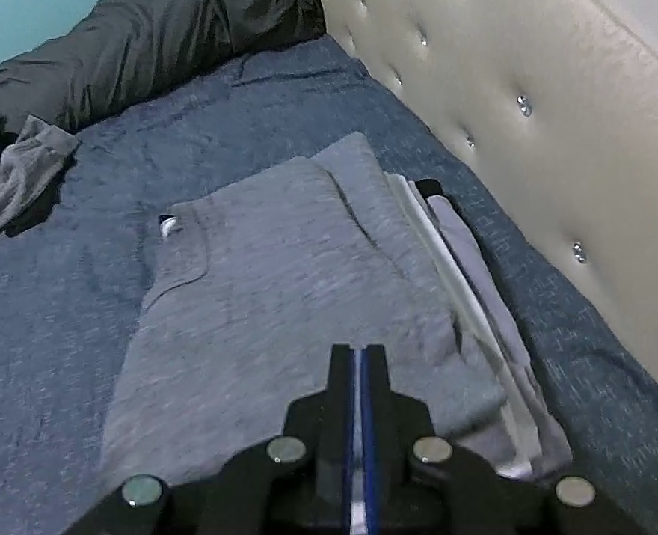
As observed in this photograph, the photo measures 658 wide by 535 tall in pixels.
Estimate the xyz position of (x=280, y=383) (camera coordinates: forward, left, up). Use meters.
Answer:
(0.226, 0.025, -0.058)

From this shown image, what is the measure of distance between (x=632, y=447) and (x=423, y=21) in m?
0.46

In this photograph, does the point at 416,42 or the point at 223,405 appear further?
the point at 416,42

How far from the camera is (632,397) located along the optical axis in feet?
0.94

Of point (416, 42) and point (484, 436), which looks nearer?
point (484, 436)

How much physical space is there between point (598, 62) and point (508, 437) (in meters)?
0.23

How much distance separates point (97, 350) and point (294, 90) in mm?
513

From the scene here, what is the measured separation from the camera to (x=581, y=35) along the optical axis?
240 mm

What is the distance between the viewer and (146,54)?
0.81 m

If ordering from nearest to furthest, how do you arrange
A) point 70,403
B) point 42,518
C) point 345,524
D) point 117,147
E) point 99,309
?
point 345,524
point 42,518
point 70,403
point 99,309
point 117,147

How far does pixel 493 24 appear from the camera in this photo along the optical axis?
1.072 feet

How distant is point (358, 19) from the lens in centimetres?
63.4

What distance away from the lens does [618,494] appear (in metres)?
0.24

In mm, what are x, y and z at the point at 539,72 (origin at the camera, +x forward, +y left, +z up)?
(300, -159, 147)

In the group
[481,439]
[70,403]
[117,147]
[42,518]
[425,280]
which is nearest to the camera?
[481,439]

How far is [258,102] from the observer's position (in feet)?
2.45

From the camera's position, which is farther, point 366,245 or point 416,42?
point 416,42

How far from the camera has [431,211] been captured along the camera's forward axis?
40.1cm

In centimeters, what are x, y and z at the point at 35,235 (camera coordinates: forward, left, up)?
(67.2, 50.5, 4.7)

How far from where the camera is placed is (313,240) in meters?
0.32

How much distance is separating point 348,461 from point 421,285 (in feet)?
0.64

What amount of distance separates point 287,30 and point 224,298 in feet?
2.23

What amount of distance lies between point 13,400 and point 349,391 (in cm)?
56.4
